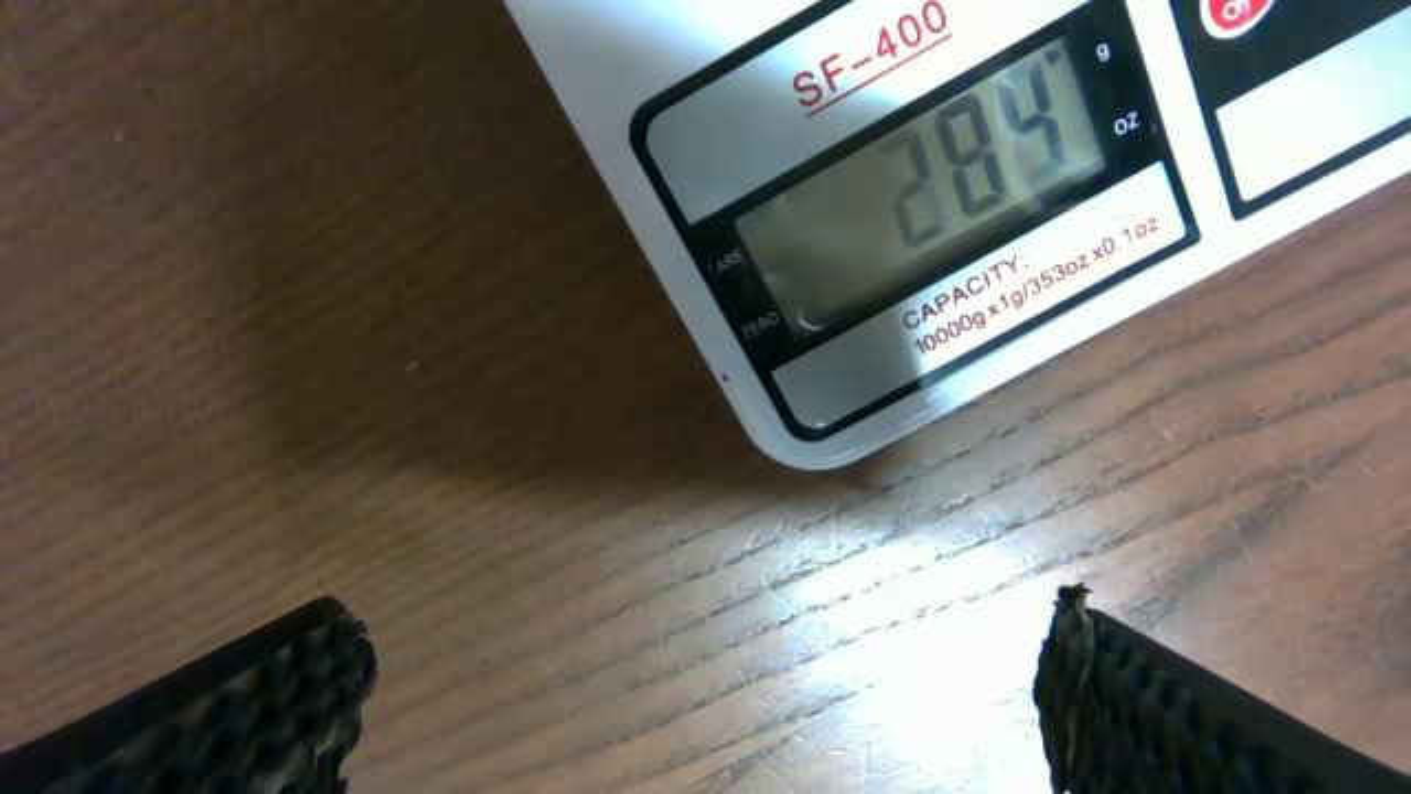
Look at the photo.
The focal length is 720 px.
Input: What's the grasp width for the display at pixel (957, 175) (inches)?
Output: 0.8 inches.
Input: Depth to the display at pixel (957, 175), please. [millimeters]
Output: 102 millimeters.
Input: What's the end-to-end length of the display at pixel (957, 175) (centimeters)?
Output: 5.1 centimeters.
